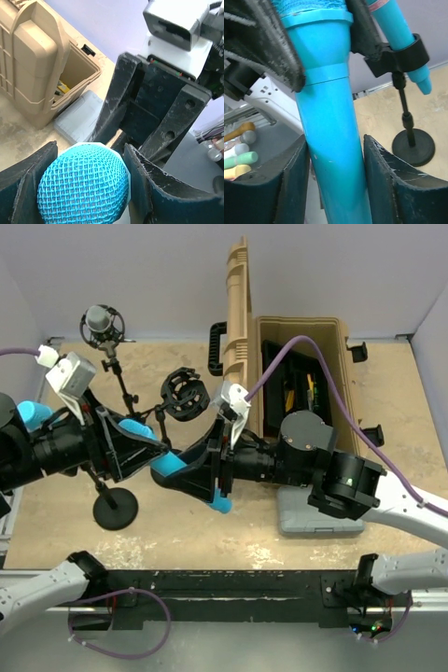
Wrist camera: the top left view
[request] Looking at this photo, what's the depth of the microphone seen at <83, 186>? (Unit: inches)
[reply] 3.3 inches.
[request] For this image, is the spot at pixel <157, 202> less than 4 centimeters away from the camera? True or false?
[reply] false
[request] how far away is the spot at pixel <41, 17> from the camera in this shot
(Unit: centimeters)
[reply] Roughly 25.7 centimeters.
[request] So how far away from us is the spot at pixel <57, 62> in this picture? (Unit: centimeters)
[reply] Its depth is about 29.0 centimeters.
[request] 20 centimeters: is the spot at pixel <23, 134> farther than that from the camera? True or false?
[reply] true
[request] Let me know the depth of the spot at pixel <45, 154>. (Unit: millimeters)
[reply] It's 110 millimeters away.
